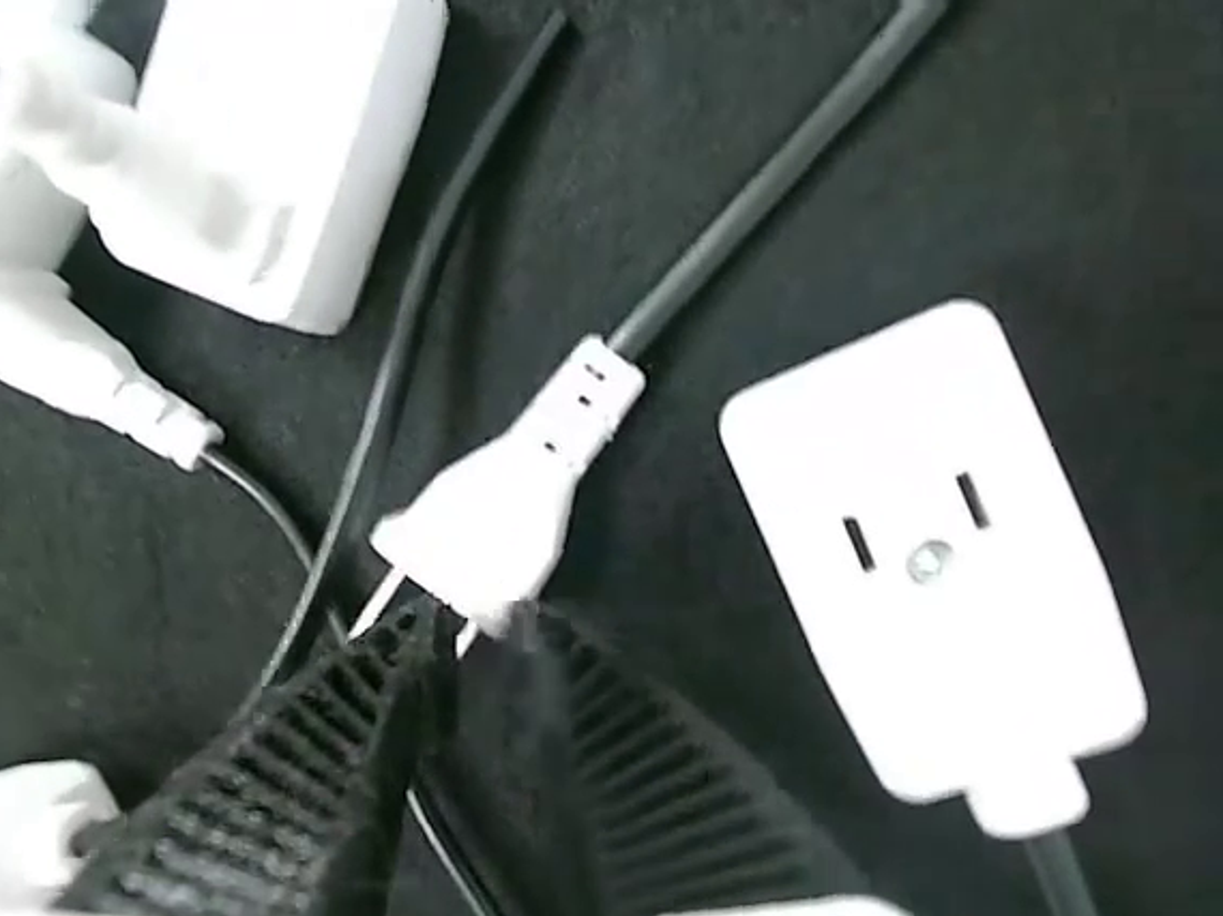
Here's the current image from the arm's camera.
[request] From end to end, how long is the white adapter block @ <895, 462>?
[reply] 5.6 centimeters
